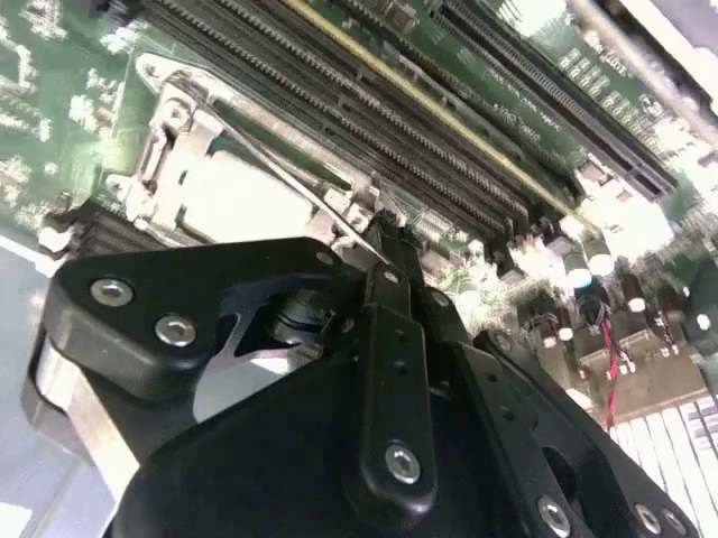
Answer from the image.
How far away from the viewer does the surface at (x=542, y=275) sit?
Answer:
~17.5 centimetres
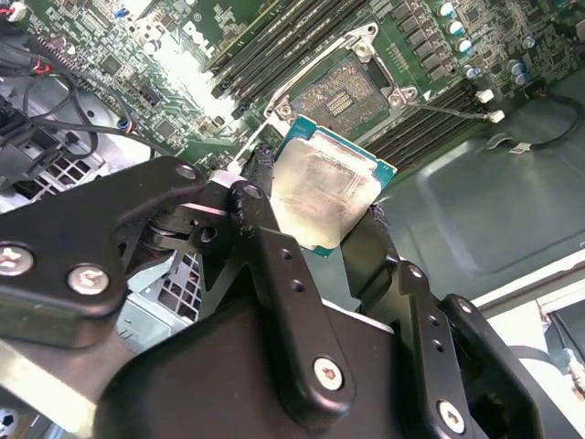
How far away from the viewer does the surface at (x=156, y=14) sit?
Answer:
~24.6 centimetres
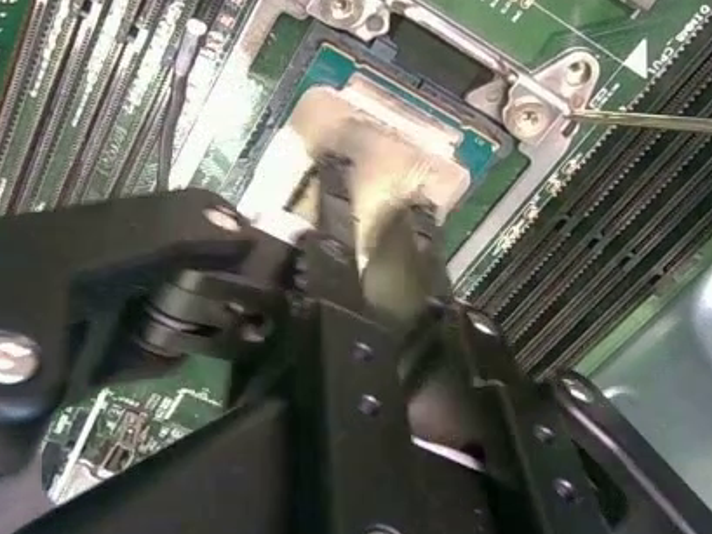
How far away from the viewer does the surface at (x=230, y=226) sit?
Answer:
~11.0 centimetres
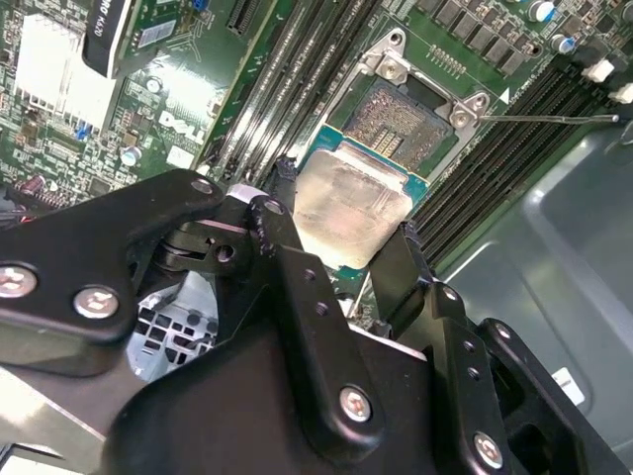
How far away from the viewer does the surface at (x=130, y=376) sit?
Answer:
~6.2 centimetres
